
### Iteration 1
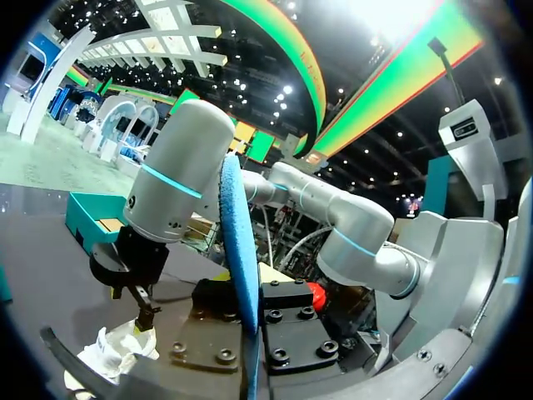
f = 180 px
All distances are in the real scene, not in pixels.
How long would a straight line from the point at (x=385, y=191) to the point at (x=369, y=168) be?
about 4.8 ft

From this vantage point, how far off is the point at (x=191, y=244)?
about 9.6 ft


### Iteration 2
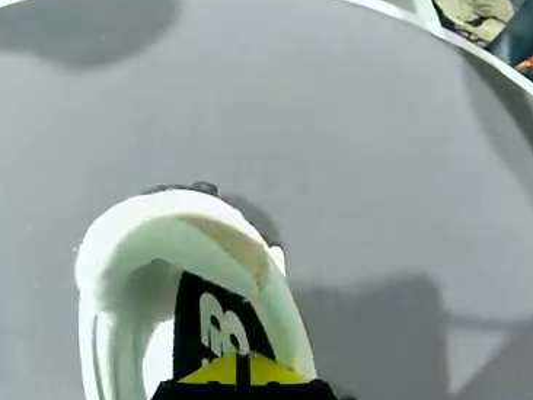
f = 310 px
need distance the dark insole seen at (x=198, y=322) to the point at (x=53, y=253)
about 0.4 ft

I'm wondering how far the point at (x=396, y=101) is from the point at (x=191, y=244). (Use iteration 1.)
about 16.7 ft

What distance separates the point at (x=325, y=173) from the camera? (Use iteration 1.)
about 24.1 ft


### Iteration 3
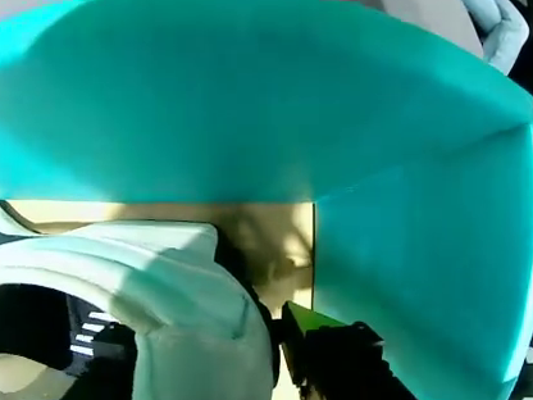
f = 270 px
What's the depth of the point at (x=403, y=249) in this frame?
about 0.3 ft

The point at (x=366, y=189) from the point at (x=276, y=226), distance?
about 0.2 ft

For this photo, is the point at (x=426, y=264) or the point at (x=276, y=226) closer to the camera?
the point at (x=426, y=264)

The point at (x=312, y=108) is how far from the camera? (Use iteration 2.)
about 0.7 ft


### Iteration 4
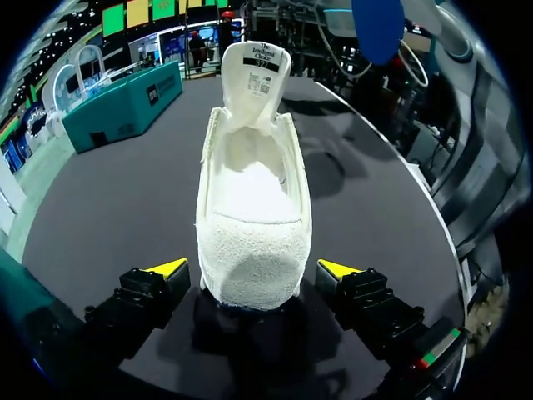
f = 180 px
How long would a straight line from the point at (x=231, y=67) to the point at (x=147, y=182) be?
about 0.7 ft

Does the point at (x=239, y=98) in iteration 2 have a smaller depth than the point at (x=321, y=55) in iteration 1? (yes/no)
yes

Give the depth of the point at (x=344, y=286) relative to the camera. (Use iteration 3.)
about 0.4 ft

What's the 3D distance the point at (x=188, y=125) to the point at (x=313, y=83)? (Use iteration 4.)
about 2.2 ft

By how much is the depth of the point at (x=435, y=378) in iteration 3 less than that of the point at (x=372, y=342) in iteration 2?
0.4 ft

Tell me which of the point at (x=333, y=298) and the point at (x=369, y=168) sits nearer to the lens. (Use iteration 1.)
the point at (x=333, y=298)

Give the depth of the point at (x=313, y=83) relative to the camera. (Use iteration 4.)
about 2.3 ft

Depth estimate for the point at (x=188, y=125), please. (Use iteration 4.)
about 1.1 ft

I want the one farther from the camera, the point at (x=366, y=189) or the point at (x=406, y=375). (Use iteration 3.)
the point at (x=366, y=189)

